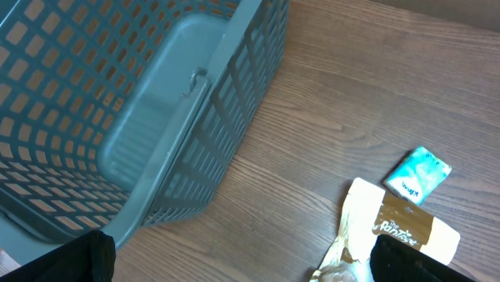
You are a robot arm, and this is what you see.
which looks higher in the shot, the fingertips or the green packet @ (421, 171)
The green packet @ (421, 171).

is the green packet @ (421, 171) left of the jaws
no

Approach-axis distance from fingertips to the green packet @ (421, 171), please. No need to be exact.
0.26 m forward.

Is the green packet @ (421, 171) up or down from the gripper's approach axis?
Down.

